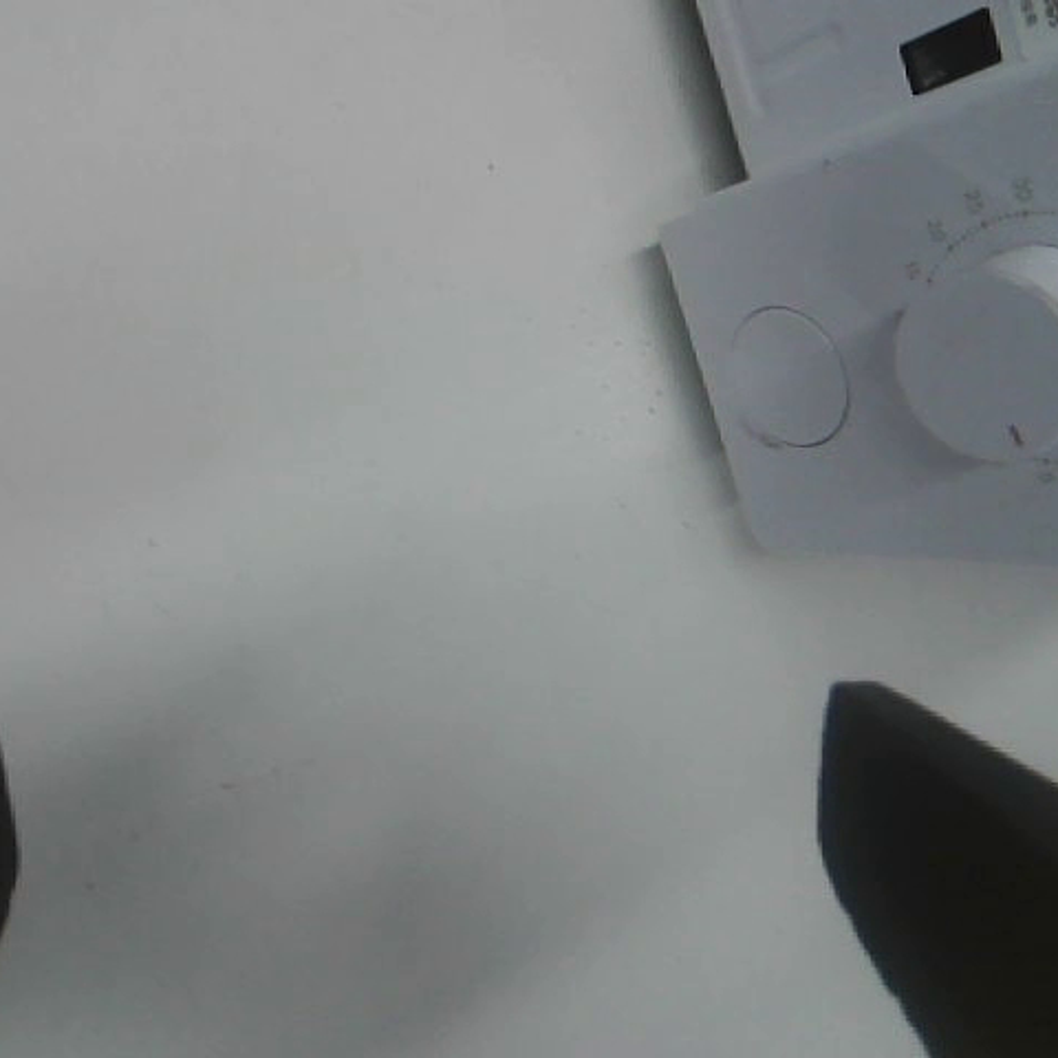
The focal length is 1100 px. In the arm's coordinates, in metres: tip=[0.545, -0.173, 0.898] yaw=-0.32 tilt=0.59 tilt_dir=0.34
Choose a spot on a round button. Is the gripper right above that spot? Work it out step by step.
Round button: at (790, 375)
Where the gripper would land: (102, 626)
Gap right in the picture ≈ 0.142 m
Gap up in the picture ≈ 0.055 m
Picture right, in the arm's axes = (cos(yaw), sin(yaw)) = (cos(-0.32), sin(-0.32)) = (0.949, -0.315)
Picture up, in the arm's axes = (-sin(yaw), cos(yaw)) = (0.315, 0.949)
Move = gap right × picture right + gap up × picture up = 0.142 × (0.949, -0.315) + 0.055 × (0.315, 0.949) = (0.152, 0.007) m
New position = tip + move = (0.545, -0.173) + (0.152, 0.007) = (0.697, -0.166) m
Length of the move = √(0.152² + 0.007²) = 0.152 m
Lined up (within 0.02 m)? 0.152 ≥ 0.02, so no
